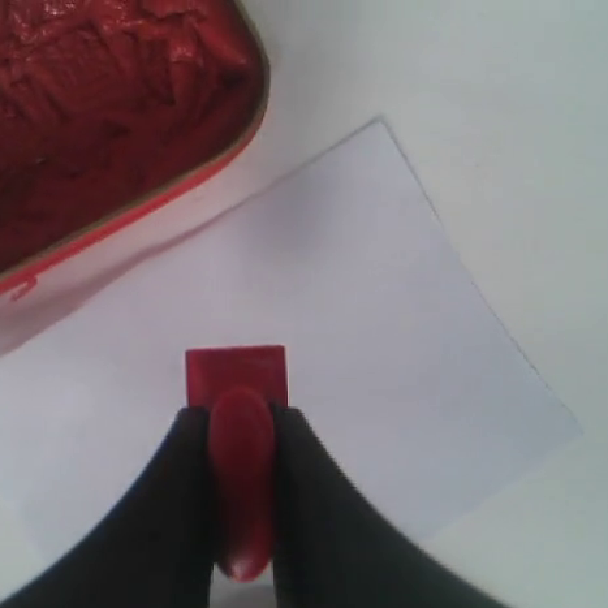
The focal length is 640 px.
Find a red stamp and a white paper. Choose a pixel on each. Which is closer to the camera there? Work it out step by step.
Red stamp: at (234, 378), depth ~ 12.5 cm
White paper: at (362, 300), depth ~ 18.4 cm
Depths: 12.5 < 18.4
Closer to the camera: red stamp
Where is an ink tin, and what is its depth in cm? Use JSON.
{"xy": [12, 130], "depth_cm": 17.9}
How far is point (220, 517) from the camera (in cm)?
10.5
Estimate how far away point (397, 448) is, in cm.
18.1
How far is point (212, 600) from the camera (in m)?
0.175
